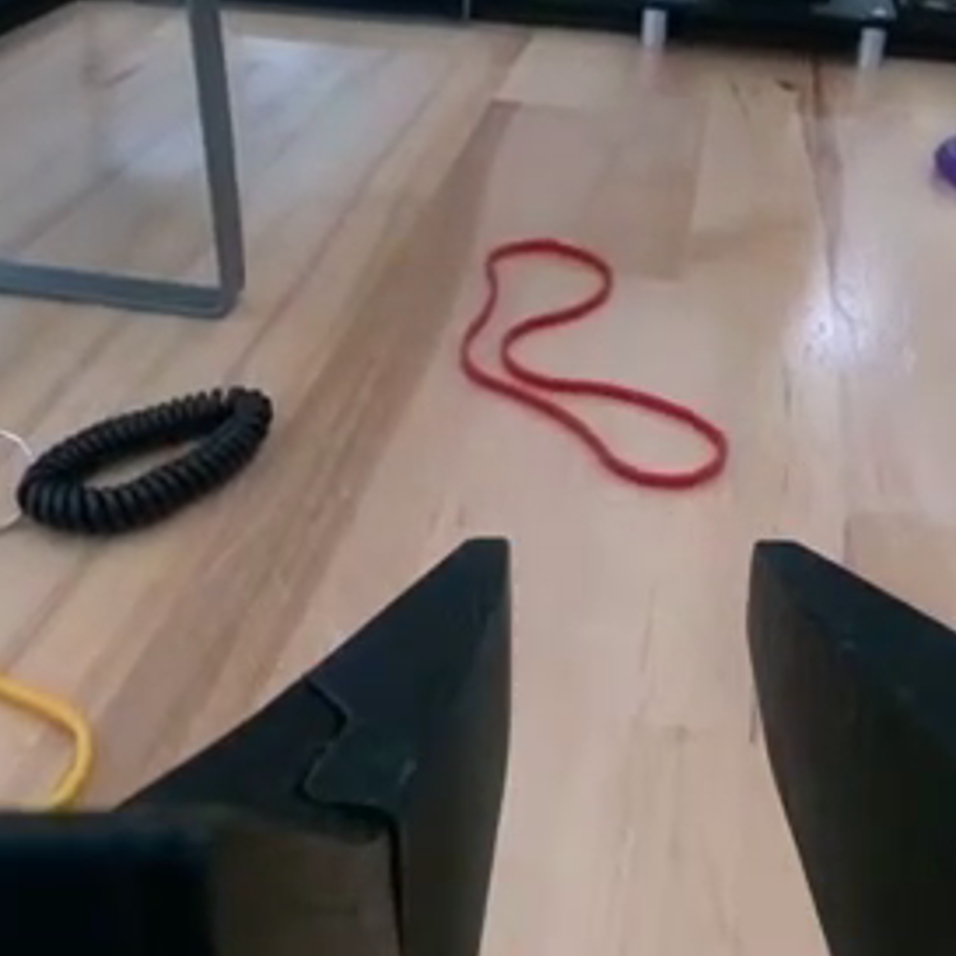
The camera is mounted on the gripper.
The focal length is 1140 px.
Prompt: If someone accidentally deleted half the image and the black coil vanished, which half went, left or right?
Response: Left.

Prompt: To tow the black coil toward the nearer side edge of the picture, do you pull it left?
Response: Yes.

